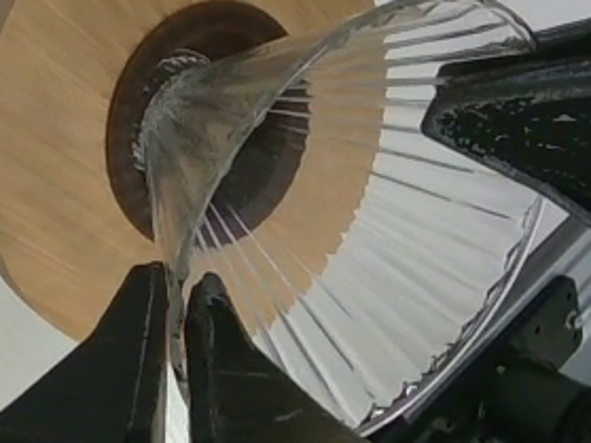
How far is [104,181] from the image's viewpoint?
17.6 centimetres

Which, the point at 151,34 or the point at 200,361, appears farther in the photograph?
the point at 151,34

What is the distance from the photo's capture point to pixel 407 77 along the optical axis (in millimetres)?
192

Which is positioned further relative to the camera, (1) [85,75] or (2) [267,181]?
(2) [267,181]

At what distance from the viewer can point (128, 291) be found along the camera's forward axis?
0.129m

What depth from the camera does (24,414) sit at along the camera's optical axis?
8.1 centimetres

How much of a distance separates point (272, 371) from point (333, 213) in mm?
122

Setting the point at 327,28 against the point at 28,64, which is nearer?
the point at 28,64

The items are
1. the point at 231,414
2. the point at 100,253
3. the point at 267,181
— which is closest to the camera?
the point at 231,414

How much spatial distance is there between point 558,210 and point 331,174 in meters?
0.433

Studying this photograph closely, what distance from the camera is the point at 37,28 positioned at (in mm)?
156

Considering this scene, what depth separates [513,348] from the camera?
1.958 ft

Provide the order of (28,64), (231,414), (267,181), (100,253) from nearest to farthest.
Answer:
(231,414), (28,64), (100,253), (267,181)

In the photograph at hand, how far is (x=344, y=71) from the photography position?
200 millimetres

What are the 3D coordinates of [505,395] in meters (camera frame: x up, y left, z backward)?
(-0.114, -0.135, -0.576)

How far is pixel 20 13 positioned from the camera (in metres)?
0.153

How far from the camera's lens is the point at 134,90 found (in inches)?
6.91

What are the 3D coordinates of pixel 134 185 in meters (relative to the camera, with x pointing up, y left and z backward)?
(0.008, 0.036, -0.183)

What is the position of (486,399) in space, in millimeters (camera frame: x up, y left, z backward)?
(-119, -125, -583)

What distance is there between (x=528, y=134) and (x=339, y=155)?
5.5 centimetres

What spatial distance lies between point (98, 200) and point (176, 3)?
0.046 m

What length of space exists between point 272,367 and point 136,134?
0.307 ft

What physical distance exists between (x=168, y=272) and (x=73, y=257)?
4.6 centimetres
